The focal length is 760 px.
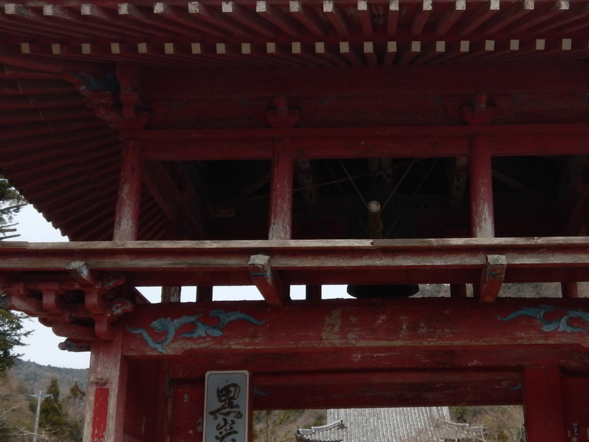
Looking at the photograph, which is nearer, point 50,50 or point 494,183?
point 50,50

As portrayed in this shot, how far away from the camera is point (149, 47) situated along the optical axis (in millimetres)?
6386

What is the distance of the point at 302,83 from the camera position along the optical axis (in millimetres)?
6993

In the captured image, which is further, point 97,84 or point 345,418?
point 345,418

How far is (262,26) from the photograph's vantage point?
597 cm

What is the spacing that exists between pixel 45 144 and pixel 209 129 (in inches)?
72.7

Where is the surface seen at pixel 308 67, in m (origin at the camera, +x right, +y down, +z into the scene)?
(0.15, -1.39, 6.94)

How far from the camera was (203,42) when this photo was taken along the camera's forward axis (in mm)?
6246

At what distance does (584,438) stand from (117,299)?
4.87 m

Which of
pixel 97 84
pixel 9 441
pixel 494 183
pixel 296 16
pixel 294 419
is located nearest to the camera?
pixel 296 16

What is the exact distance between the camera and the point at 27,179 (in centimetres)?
831

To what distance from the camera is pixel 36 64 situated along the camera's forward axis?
661 centimetres

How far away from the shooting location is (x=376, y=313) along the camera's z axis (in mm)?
6650

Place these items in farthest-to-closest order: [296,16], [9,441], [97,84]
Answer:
[9,441] > [97,84] > [296,16]

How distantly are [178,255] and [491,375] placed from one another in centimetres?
396

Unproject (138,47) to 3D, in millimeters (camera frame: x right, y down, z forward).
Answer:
(-1233, -1400, 6340)

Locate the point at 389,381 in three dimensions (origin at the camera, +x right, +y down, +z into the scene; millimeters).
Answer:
(1067, 1795, 8361)

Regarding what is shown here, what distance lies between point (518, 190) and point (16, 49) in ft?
19.1

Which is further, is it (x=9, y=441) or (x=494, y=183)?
(x=9, y=441)

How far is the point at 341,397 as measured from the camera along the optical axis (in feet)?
29.3

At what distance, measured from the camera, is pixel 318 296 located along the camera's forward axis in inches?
351

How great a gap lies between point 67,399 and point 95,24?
41.6m

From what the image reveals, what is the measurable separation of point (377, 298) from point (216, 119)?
225cm
